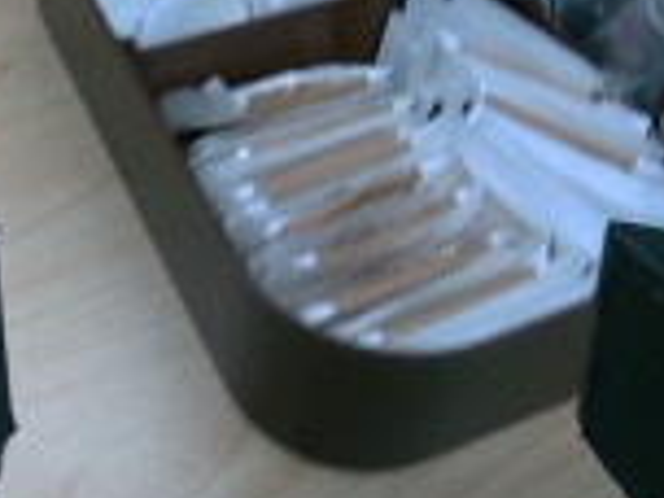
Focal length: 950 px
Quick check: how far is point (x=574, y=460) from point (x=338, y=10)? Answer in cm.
Approximately 14.9cm.
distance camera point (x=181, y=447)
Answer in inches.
Approximately 10.0in.
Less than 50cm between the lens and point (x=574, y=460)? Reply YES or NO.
YES.
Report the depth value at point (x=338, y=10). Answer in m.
Approximately 0.296m.
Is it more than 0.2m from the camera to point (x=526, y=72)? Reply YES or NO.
YES.
